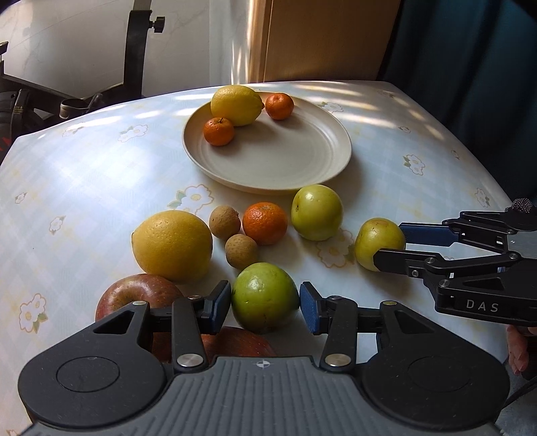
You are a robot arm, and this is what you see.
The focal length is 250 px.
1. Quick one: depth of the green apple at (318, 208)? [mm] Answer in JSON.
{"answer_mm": 197}
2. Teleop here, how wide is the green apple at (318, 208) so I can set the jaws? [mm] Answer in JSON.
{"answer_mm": 44}
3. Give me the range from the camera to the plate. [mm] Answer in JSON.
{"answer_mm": 280}
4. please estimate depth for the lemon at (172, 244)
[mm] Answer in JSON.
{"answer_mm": 156}
